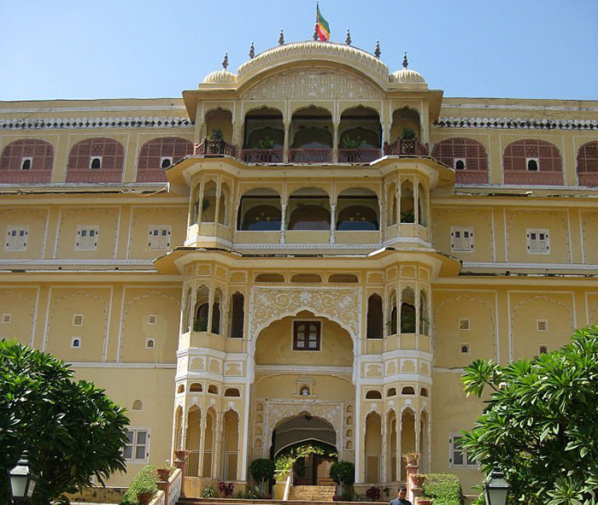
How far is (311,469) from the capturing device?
38000 mm

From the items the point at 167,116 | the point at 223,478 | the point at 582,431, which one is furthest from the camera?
the point at 167,116

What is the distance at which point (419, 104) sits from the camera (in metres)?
29.8

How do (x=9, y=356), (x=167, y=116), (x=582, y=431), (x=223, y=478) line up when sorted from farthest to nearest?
(x=167, y=116), (x=223, y=478), (x=9, y=356), (x=582, y=431)

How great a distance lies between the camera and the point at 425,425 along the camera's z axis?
26.6 metres

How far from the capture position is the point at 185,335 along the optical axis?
2753 centimetres

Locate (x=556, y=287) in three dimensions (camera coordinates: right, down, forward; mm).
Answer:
(7941, 1080, 29047)

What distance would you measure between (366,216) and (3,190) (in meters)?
12.0

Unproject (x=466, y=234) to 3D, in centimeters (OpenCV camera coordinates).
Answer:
(537, -57, 3012)

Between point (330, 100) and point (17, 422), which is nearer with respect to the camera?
point (17, 422)

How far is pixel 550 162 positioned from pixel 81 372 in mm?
16464

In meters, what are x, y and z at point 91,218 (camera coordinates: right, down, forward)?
(-6.81, -1.12, 30.97)

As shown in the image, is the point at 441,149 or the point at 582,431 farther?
the point at 441,149

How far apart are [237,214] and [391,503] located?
15.5 meters

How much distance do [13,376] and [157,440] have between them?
1092 centimetres

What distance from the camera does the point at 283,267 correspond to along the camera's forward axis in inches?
1116

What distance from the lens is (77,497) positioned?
25328 mm

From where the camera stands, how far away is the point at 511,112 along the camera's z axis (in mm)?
31500

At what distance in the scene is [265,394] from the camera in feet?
94.2

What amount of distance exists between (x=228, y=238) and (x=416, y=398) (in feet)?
24.6

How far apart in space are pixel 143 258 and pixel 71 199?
314cm

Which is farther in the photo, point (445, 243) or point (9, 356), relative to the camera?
point (445, 243)

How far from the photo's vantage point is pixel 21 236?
102ft
